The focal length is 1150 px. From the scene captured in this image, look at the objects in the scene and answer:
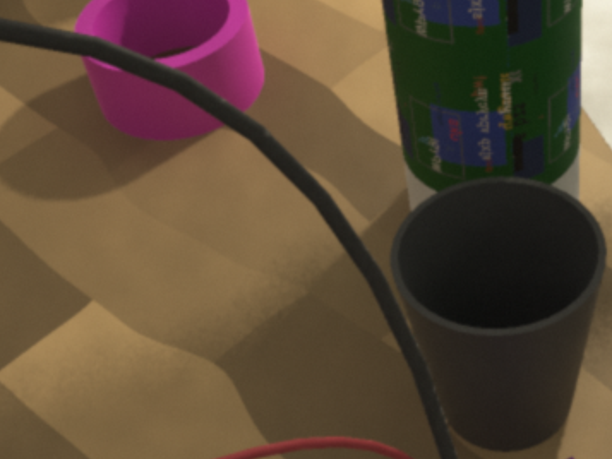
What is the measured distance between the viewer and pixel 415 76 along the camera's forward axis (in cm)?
50.1

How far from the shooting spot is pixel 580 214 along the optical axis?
0.446 metres

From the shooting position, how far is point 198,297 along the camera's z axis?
578mm

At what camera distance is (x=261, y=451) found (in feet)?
0.998

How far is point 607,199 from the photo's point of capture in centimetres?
57.9

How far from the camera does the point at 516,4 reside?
0.458 meters
